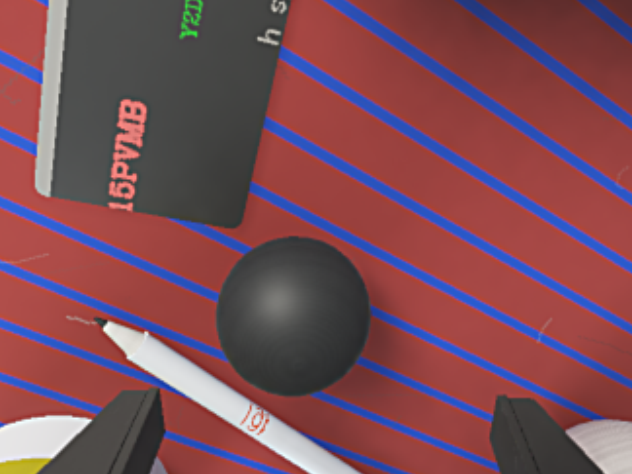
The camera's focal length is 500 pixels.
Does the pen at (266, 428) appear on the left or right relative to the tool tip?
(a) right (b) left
b
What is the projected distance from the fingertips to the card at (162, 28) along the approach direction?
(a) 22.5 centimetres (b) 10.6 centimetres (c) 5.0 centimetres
c
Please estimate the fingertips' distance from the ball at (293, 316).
2.1 centimetres
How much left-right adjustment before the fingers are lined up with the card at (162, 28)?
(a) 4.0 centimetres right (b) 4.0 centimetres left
b
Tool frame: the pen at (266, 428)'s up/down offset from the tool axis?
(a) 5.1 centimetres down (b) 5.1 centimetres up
a
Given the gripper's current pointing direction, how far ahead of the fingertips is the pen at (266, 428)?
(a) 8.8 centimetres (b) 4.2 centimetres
b
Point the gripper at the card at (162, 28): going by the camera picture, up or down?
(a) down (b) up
b
